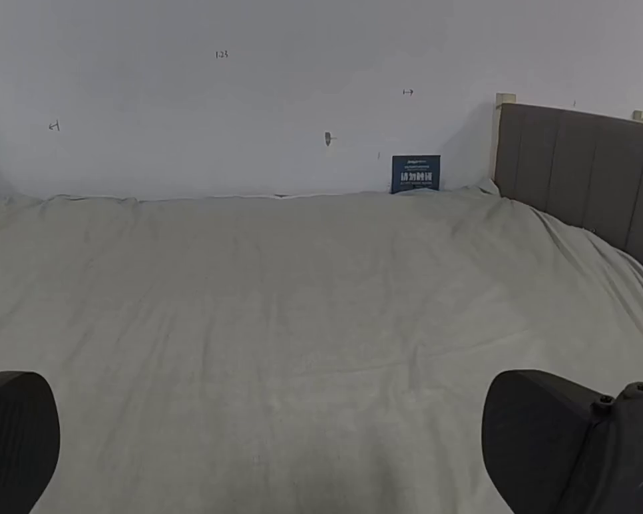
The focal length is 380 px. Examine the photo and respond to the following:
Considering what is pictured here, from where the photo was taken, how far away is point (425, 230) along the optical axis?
876mm

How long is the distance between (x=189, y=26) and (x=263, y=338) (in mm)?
1007

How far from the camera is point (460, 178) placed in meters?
1.292

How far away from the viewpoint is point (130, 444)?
1.108 ft

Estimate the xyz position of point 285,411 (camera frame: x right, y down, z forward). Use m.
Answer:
(-0.037, 0.176, 0.409)

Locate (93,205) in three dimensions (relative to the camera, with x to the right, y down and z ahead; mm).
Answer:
(-702, -140, 1016)

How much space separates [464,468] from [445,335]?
0.717 ft

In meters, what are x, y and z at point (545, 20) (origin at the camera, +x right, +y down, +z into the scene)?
(0.881, -0.827, 1.075)

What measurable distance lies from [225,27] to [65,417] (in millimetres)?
1119

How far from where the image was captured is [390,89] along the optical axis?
114.0 centimetres

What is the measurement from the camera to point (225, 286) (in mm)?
643

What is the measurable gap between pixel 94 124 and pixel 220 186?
0.499m

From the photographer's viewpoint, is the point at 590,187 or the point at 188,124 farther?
the point at 188,124

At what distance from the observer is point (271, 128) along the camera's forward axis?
1.153 meters

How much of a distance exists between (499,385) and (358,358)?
41.0cm

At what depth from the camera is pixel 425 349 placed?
19.89 inches

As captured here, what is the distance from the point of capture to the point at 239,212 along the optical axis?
3.358 ft

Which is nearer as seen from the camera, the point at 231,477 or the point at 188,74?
the point at 231,477

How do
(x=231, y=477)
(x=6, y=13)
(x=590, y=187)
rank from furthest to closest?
1. (x=6, y=13)
2. (x=590, y=187)
3. (x=231, y=477)

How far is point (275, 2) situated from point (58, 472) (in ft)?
4.072

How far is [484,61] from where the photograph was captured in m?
1.127

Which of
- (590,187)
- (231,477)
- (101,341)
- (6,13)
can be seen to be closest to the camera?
(231,477)
